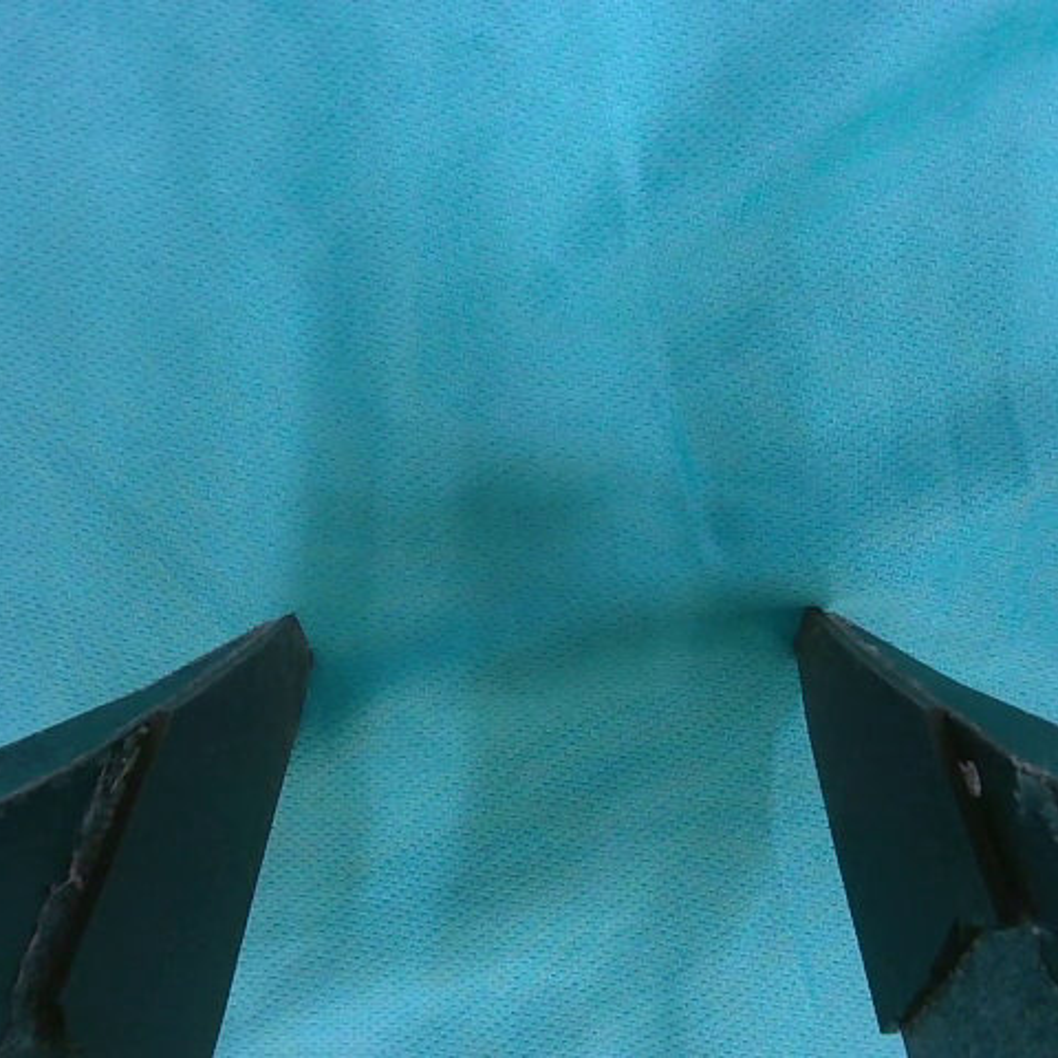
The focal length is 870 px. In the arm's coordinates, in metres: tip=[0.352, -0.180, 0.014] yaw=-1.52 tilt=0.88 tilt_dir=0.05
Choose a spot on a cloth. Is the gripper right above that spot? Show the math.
Cloth: pixel (538, 347)
Going straight down, the gripper lands at: (549, 637)
Error right in the image ≈ -0.001 m
Error up in the image ≈ 0.051 m
Image right, in the arm's axes = (cos(yaw), sin(yaw)) = (cos(-1.52), sin(-1.52)) = (0.051, -0.999)
Image up, in the arm's axes = (-sin(yaw), cos(yaw)) = (0.999, 0.051)
Move = error right × image right + error up × image up = -0.001 × (0.051, -0.999) + 0.051 × (0.999, 0.051) = (0.051, 0.004) m
Target = tip + move = (0.352, -0.180) + (0.051, 0.004) = (0.403, -0.176) m
Distance to move = √(0.051² + 0.004²) = 0.051 m
Lined up (within 0.02 m)? 0.051 ≥ 0.02, so no
